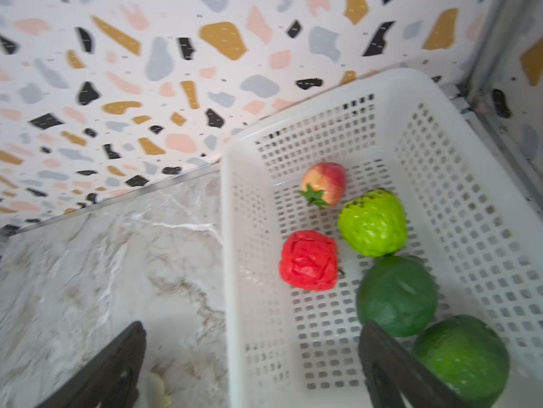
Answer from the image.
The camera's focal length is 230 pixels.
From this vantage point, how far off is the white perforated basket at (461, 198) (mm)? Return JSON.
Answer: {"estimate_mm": 240}
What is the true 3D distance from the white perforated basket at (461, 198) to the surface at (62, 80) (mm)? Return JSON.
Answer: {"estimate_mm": 525}
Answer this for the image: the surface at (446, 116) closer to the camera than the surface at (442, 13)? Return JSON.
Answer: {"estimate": true}
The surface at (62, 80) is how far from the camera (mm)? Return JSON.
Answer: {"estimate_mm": 309}
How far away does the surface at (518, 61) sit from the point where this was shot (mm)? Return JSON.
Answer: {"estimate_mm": 323}
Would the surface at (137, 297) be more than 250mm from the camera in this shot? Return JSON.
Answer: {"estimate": true}
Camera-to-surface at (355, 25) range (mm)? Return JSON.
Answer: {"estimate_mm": 302}
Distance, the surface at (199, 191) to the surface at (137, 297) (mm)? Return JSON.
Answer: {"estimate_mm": 214}
